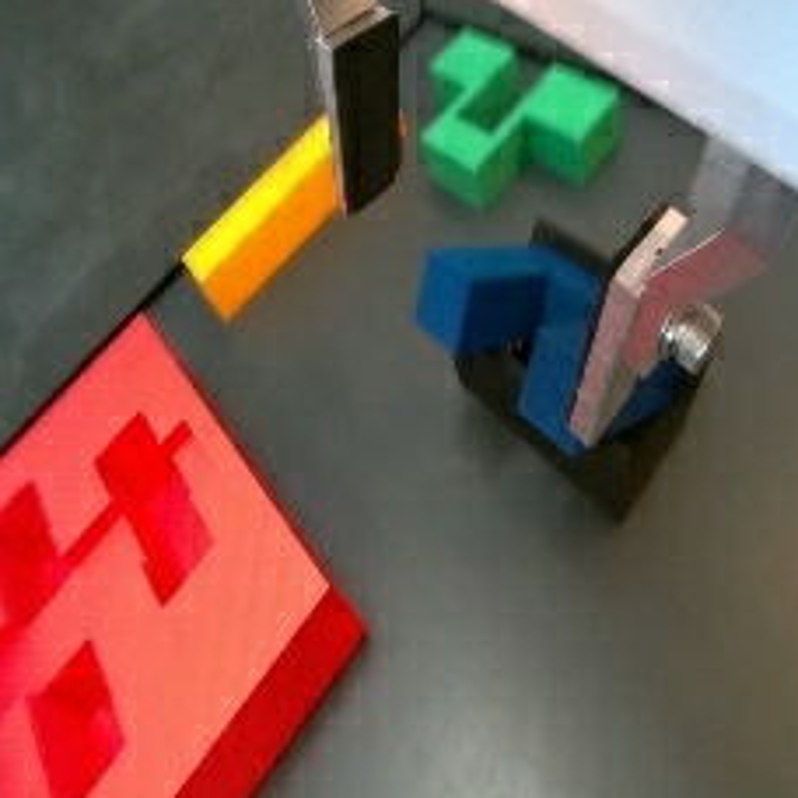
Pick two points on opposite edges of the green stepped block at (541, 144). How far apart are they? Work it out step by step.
Actual size: about 12.5 cm
Endpoints: (442, 107), (596, 165)
Apparent size = sqrt((596 - 442)^2 + (165 - 107)^2) = 165 px
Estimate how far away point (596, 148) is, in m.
0.392
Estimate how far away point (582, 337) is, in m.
0.235
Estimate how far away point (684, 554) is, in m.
0.267
